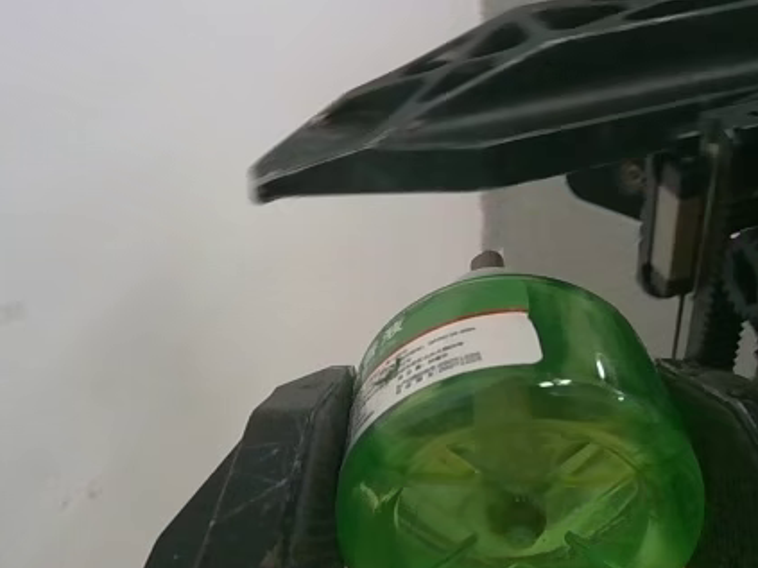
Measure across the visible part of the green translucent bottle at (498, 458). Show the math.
Physical size ≈ 3.9 cm
Edge pixels: (352, 432), (701, 495)
Size in the image = √((701 − 352)² + (495 − 432)²) = 355 px
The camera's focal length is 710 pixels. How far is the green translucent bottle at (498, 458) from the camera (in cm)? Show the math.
Depth = focal length × physical size / size in the image = 710 × 3.9 / 355 = 7.8 cm
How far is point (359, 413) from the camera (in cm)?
8.3
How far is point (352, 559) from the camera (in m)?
0.081
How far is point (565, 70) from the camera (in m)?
0.087
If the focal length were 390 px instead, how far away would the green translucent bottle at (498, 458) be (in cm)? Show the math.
Depth = focal length × physical size / size in the image = 390 × 3.9 / 355 = 4.3 cm
